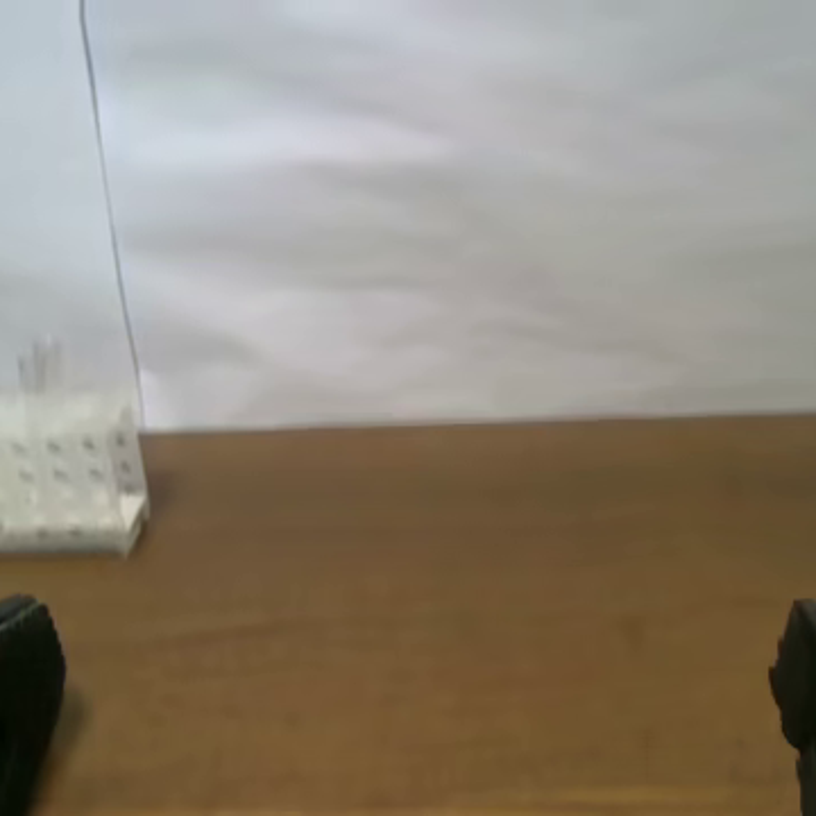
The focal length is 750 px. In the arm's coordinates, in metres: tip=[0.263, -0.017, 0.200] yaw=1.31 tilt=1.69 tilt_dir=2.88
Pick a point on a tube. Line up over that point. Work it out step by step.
Tube: pixel (37, 370)
Going straight down, the gripper lands: below the image
Gap right in the image: about -0.245 m
Gap up in the image: about 0.354 m
Image right, in the arm's axes = (cos(yaw), sin(yaw)) = (cos(1.31), sin(1.31)) = (0.258, 0.966)
Image up, in the arm's axes = (-sin(yaw), cos(yaw)) = (-0.966, 0.258)
Move = gap right * image right + gap up * image up = -0.245 * (0.258, 0.966) + 0.354 * (-0.966, 0.258) = (-0.405, -0.145) m
New position = tip + move = (0.263, -0.017) + (-0.405, -0.145) = (-0.142, -0.162) m
Distance to move = sqrt((-0.405)^2 + (-0.145)^2) = 0.430 m
Lined up before moving (within 0.02 m)? 0.430 >= 0.02, so no
